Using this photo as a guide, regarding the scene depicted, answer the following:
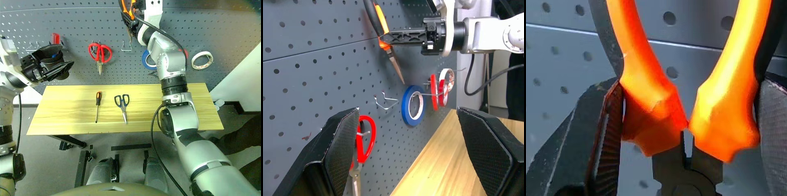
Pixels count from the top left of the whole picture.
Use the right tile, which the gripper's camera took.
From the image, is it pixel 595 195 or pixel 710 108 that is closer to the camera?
pixel 595 195

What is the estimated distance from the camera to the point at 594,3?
0.084 meters

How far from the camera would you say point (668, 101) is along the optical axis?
0.089 metres

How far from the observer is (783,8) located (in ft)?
0.267

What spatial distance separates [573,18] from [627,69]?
8.4 centimetres

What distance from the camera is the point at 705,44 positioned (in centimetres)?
12.9

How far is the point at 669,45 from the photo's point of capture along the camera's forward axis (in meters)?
0.137

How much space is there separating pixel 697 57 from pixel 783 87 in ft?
0.187

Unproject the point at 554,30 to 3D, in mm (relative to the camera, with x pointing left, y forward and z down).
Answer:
(54, 169, -35)

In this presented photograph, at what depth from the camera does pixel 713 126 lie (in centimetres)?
8.9

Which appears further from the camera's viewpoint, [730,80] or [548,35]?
[548,35]

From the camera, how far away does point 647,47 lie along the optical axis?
0.292 feet

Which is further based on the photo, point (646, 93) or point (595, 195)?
point (646, 93)

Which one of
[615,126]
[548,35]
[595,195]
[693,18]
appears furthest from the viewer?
[548,35]

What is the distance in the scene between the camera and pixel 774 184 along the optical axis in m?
0.083

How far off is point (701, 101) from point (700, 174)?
24mm

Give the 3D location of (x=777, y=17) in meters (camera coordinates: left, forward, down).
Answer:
(-0.031, 0.081, -0.021)

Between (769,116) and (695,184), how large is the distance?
0.031 meters

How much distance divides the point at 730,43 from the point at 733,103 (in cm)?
1.6

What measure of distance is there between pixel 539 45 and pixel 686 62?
0.091m

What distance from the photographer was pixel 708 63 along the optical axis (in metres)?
0.132

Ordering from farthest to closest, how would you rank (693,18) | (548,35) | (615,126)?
(548,35) → (693,18) → (615,126)

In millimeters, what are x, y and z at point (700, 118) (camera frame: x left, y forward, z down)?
(-12, 89, 5)
